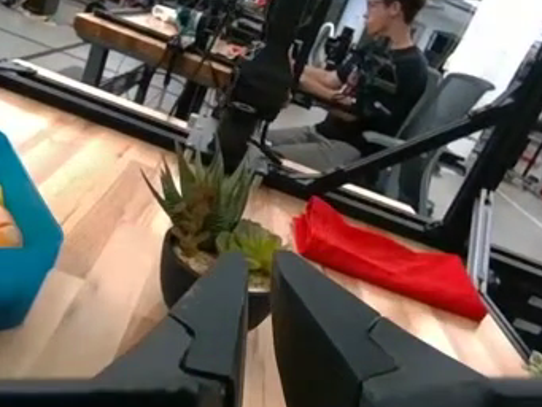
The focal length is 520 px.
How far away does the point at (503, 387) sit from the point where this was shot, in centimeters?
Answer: It's 4 centimeters away.
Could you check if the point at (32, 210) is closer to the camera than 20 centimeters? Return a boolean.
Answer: False
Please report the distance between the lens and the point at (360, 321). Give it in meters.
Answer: I'd say 0.08 meters.
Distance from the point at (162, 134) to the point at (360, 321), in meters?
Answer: Somewhere around 0.71 meters.
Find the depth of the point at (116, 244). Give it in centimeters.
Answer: 46 centimeters or so.
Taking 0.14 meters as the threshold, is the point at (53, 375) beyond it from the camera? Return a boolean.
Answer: True
